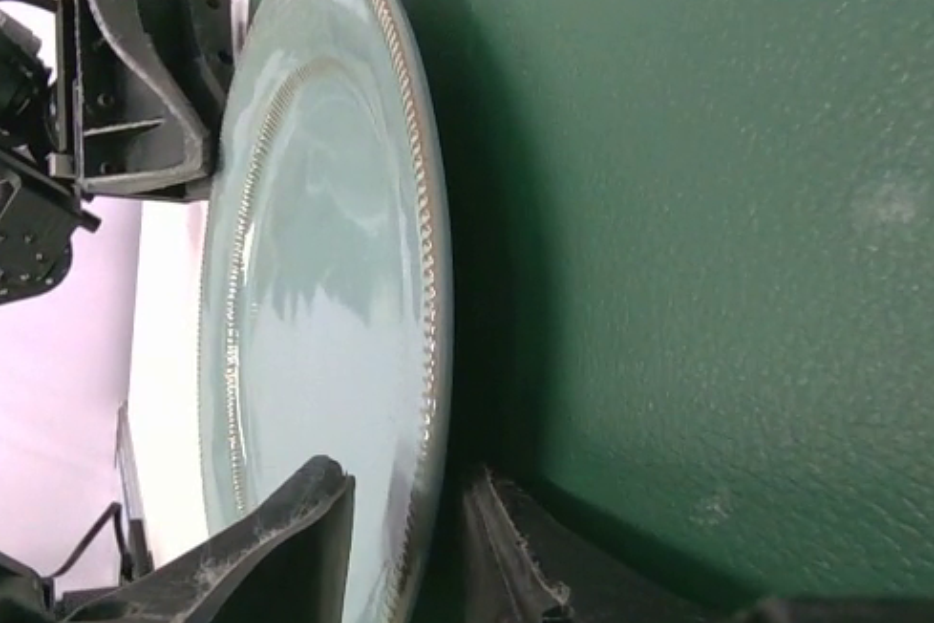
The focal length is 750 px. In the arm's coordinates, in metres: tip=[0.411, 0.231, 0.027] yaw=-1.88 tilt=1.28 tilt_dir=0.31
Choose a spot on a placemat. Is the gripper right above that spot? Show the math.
Placemat: at (728, 213)
Spot straight below the gripper: (413, 480)
Offset right in the image ≈ 0.067 m
Offset up in the image ≈ 0.040 m
Image right, in the arm's axes = (cos(yaw), sin(yaw)) = (cos(-1.88), sin(-1.88)) = (-0.304, -0.953)
Image up, in the arm's axes = (-sin(yaw), cos(yaw)) = (0.953, -0.304)
Move = offset right * image right + offset up * image up = 0.067 * (-0.304, -0.953) + 0.040 * (0.953, -0.304) = (0.018, -0.076) m
Goal = tip + move = (0.411, 0.231) + (0.018, -0.076) = (0.429, 0.155) m
Distance to move = sqrt(0.018^2 + (-0.076)^2) = 0.078 m
Lined up (within 0.02 m)? 0.078 >= 0.02, so no
